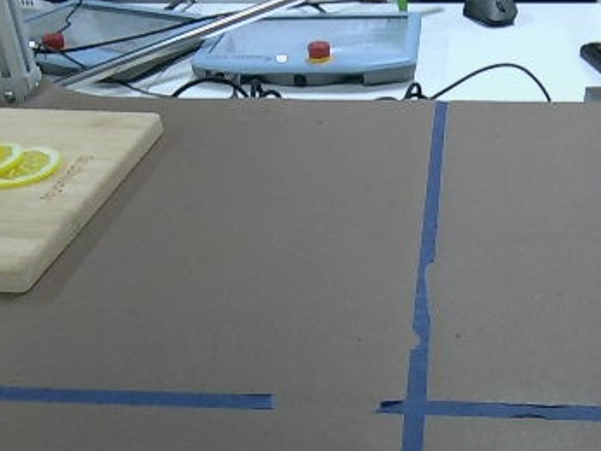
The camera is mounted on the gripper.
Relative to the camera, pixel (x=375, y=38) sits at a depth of 111.8 cm.
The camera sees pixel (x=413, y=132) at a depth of 66.7 cm.
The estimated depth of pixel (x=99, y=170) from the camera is 60.5 cm.
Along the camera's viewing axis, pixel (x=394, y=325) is 44.4 cm out.
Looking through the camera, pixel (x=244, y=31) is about 117.4 cm away.
